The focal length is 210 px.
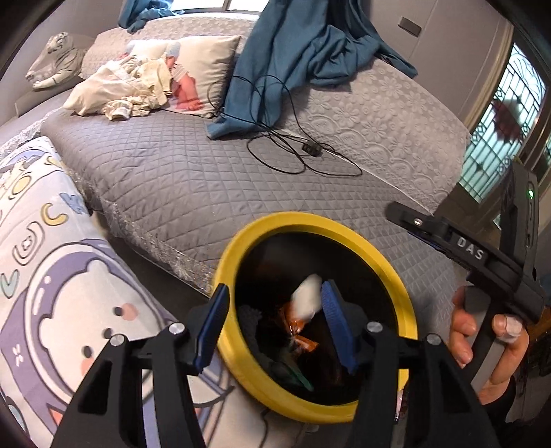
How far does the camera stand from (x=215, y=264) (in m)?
0.42

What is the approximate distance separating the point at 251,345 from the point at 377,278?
0.790 feet

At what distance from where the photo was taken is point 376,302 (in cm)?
30.0

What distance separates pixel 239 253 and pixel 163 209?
11.01 inches

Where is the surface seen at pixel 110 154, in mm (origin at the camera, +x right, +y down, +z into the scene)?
(-439, -211, 406)

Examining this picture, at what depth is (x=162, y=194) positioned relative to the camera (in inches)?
15.65

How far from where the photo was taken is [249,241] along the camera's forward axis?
236 millimetres

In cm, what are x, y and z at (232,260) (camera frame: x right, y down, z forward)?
(-4.3, 2.6, 20.7)

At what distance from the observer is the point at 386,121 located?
0.65 meters

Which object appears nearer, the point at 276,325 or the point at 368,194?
the point at 276,325

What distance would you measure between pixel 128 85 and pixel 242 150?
1.964ft

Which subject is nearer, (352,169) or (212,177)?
(212,177)

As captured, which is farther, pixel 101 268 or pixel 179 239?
pixel 179 239

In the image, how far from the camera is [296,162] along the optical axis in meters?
0.63

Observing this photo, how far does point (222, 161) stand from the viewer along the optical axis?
0.51 meters

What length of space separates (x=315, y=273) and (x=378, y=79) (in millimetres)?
797

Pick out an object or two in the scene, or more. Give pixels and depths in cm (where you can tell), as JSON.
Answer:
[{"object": "toy tiger", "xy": [55, 58]}, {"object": "cartoon-print cushion", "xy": [51, 275]}, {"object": "white tissue wad", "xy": [306, 296], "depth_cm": 35.4}, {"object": "orange wrapper", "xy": [295, 331], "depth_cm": 37.9}, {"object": "hanging blue curtain", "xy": [275, 69], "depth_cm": 61.6}, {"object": "sofa seat", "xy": [179, 179], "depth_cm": 41.0}]

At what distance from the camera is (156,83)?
0.58m
